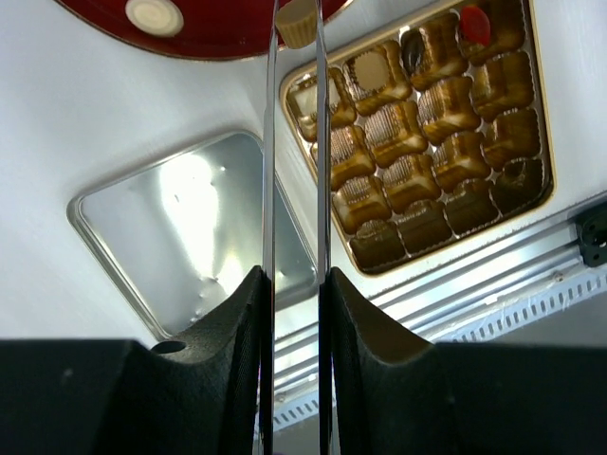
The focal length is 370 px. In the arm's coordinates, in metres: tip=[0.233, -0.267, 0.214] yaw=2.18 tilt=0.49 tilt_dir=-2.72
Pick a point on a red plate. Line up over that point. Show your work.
Red plate: at (229, 28)
Spot straight below the gripper: (275, 164)
Offset right in the image ≈ -0.033 m
Offset up in the image ≈ 0.106 m
Image right, in the arm's axes = (cos(yaw), sin(yaw)) = (cos(2.18), sin(2.18)) = (-0.572, 0.820)
Image up, in the arm's axes = (-sin(yaw), cos(yaw)) = (-0.820, -0.572)
Move = offset right × image right + offset up × image up = -0.033 × (-0.572, 0.820) + 0.106 × (-0.820, -0.572) = (-0.068, -0.088) m
Target = tip + move = (0.233, -0.267) + (-0.068, -0.088) = (0.165, -0.355) m
Distance to move = √((-0.068)² + (-0.088)²) = 0.111 m
Lined up before moving (within 0.02 m)? 0.111 ≥ 0.02, so no
